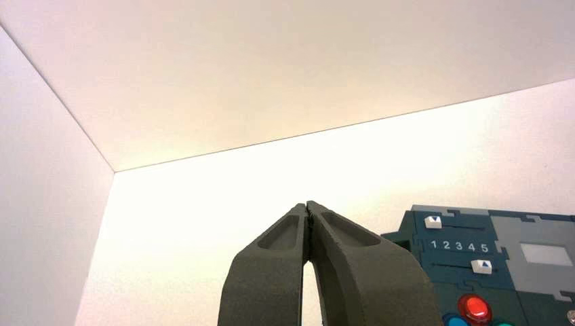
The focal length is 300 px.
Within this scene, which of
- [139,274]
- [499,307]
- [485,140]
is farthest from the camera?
[485,140]

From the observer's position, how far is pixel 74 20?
1.399 ft

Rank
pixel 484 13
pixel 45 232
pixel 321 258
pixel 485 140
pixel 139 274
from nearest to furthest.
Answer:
1. pixel 321 258
2. pixel 45 232
3. pixel 139 274
4. pixel 484 13
5. pixel 485 140

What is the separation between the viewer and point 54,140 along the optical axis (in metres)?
0.48

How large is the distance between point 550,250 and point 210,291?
18.17 inches

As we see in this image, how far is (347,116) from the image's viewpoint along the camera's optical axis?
64.7 centimetres

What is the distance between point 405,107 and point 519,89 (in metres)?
0.29

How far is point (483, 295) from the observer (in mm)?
332

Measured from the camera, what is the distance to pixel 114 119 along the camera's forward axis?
0.55 metres

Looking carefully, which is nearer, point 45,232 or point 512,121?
point 45,232

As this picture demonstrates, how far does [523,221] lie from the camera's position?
38.8 centimetres

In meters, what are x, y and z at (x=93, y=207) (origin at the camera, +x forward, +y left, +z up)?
(0.542, 0.360, -0.080)

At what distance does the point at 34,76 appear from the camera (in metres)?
0.46

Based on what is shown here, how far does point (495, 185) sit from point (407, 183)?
154 millimetres

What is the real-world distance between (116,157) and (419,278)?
66.5cm

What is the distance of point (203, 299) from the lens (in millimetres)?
444

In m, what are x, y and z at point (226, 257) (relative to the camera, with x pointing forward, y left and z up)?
(0.484, 0.099, -0.154)

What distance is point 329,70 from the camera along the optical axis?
0.56 meters

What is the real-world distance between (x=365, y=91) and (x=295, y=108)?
15.1cm

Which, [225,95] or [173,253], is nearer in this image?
[173,253]

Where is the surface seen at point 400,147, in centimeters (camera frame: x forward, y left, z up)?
(61.1, -23.7, 3.6)

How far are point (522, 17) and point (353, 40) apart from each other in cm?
33.7

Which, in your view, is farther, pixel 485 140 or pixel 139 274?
pixel 485 140
